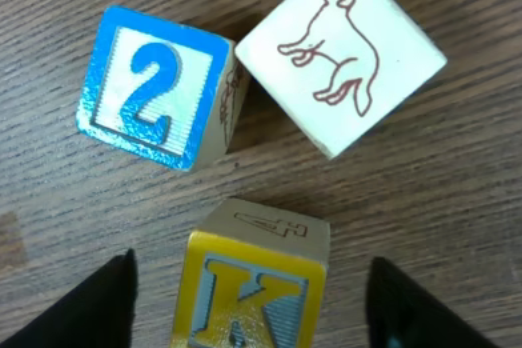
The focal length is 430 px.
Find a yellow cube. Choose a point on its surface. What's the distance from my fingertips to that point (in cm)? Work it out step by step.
Where the fingertips would meet: at (250, 277), depth ≈ 9.5 cm
Yellow cube: at (253, 274), depth ≈ 8.8 cm
Ahead = object depth − fingertip depth = 8.8 − 9.5 = -0.7 cm
Right of the fingertips ≈ 0.1 cm
Down from the fingertips ≈ -0.3 cm
Distance = √(ahead² + right² + down²) = √((-0.7)² + 0.1² + (-0.3)²) = 0.8 cm
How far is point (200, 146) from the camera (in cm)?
9.0
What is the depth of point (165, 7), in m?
0.121
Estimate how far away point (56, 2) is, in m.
0.128
